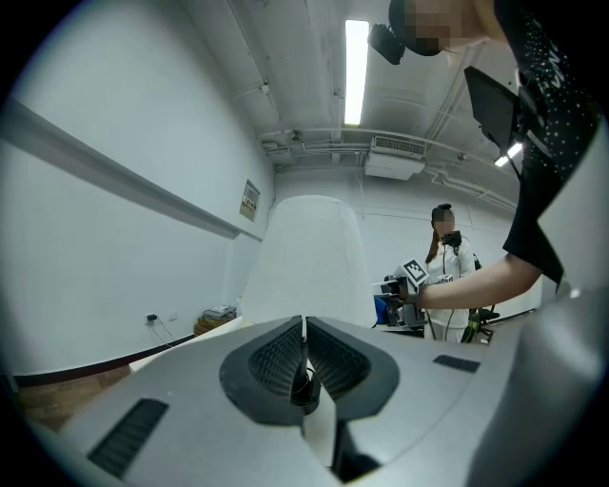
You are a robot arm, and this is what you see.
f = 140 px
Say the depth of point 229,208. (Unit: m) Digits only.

1.71

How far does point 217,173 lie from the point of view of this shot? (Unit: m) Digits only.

1.41

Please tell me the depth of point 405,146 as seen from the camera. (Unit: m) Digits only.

1.73

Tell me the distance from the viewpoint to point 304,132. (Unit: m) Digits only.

2.16

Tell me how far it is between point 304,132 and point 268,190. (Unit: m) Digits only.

1.29

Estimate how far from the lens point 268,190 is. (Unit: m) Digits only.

2.75

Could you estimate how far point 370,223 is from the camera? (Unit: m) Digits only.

2.48

